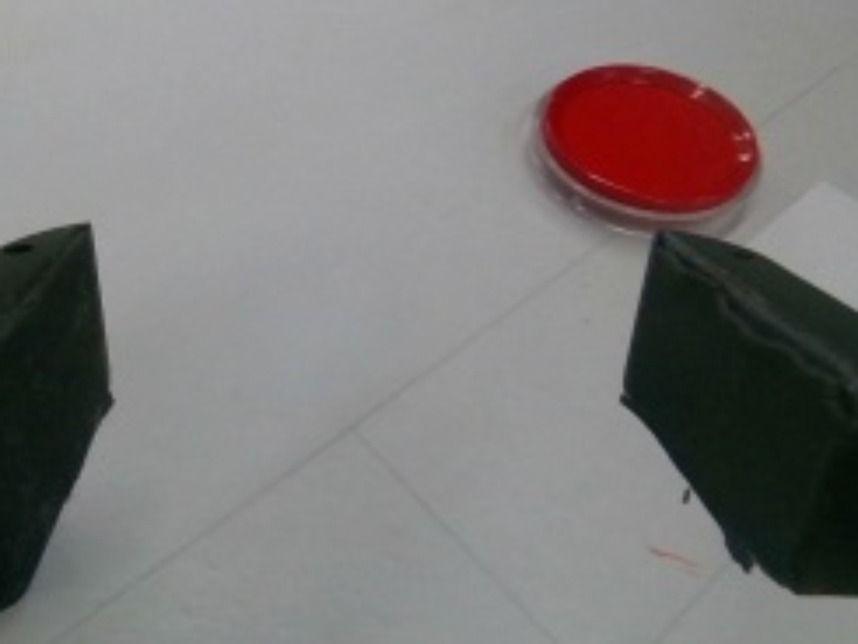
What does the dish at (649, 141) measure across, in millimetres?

77 mm

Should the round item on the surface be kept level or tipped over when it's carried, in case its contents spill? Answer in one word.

Level

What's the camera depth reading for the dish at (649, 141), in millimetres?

269 mm

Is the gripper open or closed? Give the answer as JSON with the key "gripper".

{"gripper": "open"}

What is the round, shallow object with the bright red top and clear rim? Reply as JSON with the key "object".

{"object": "petri dish"}

